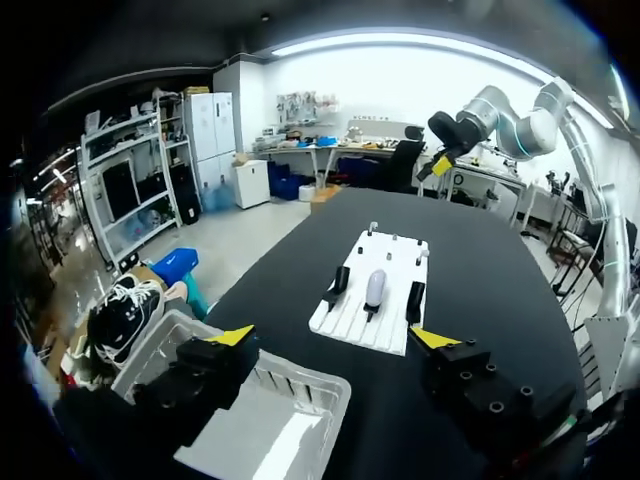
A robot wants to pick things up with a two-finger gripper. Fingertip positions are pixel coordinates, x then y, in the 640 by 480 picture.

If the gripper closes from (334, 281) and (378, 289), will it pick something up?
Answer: No

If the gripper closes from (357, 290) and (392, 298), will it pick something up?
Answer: Yes

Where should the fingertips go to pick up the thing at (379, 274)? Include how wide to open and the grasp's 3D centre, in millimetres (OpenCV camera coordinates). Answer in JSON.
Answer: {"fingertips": [[359, 292], [389, 299]], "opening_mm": 44, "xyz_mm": [56, 63, 289]}

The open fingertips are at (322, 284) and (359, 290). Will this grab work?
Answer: Yes

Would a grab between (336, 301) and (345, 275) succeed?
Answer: No

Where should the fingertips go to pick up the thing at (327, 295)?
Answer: [[326, 289], [350, 296]]

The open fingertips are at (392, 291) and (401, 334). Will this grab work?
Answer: No

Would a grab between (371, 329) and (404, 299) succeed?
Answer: No

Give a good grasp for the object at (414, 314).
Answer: [[398, 308], [425, 314]]

